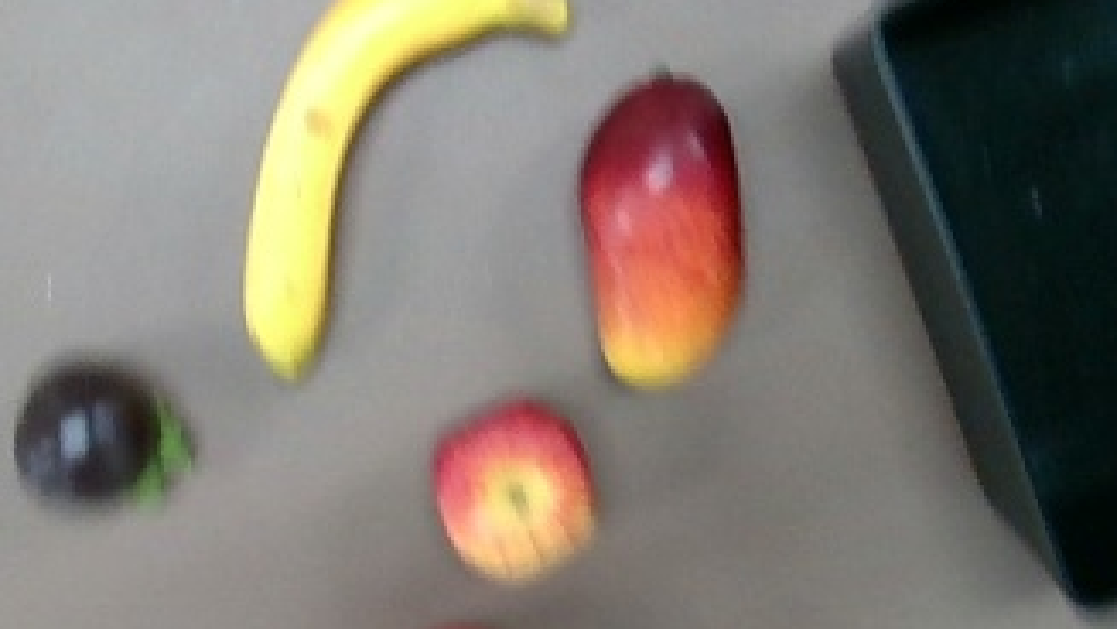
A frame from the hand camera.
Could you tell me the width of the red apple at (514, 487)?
2.4 inches
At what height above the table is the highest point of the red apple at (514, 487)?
2.6 inches
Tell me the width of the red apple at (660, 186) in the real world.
2.3 inches
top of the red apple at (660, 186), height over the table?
2.1 inches
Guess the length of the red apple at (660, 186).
4.8 inches
